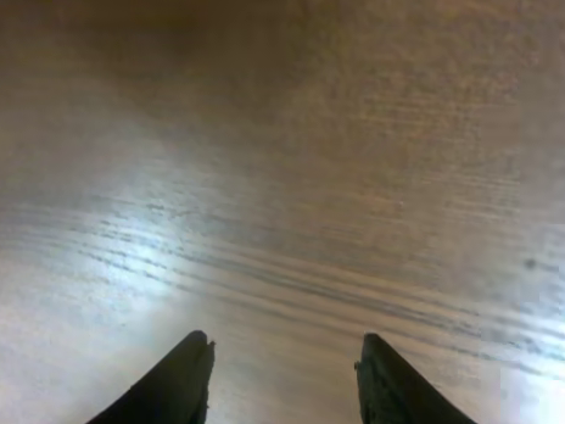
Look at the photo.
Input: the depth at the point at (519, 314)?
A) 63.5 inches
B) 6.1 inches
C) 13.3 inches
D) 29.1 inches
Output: B)
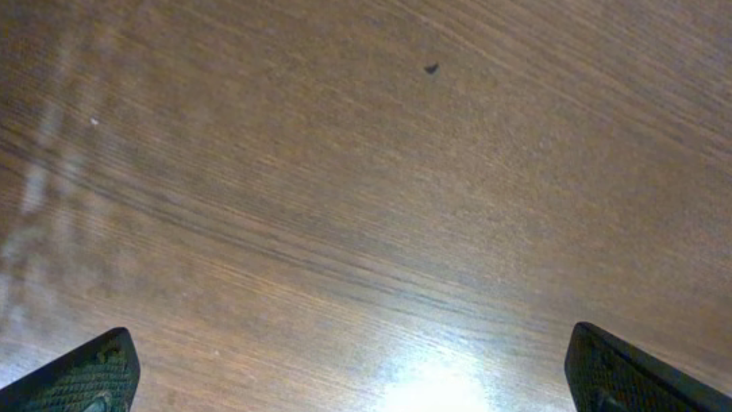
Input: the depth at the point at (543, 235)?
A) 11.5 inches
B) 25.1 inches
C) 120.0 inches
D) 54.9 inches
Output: A)
